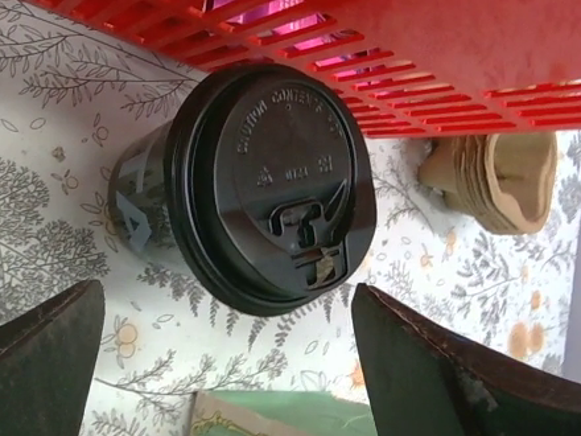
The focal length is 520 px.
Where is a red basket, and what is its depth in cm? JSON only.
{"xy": [461, 24], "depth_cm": 17.6}
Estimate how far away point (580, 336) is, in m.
0.593
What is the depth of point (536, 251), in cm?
52.4
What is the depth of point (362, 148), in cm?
19.8
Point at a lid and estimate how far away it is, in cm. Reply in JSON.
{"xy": [271, 193], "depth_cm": 17.3}
